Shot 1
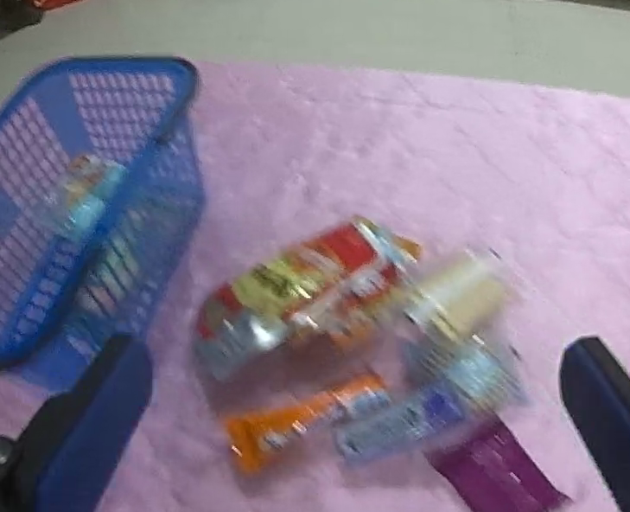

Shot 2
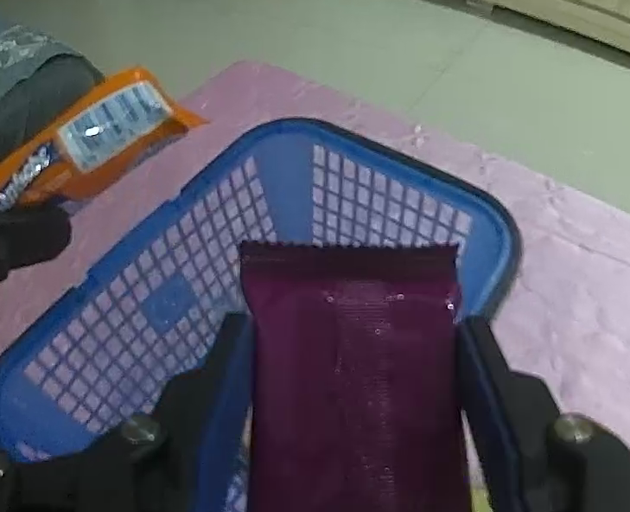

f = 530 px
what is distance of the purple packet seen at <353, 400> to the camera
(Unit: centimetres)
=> 11.4 centimeters.
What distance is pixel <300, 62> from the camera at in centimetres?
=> 135.3 centimeters.
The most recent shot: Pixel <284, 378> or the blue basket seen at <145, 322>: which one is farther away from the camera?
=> The blue basket seen at <145, 322>.
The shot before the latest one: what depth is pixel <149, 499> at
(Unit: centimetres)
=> 31.7 centimeters.
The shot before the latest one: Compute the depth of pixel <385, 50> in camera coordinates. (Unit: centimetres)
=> 131.3 centimeters.
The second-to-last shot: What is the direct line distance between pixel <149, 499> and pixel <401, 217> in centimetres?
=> 29.1 centimeters.
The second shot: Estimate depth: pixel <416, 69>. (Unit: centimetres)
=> 130.1 centimeters.
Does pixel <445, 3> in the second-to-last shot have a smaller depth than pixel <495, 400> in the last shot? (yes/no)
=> No.
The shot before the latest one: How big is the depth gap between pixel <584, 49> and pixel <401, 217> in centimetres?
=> 81.0 centimeters.
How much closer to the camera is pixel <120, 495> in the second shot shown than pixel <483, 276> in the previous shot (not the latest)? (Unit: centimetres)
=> 29.5 centimeters.
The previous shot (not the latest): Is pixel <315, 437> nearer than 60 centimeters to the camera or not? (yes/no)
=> Yes.
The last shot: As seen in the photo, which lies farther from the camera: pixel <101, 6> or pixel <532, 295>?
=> Pixel <101, 6>.
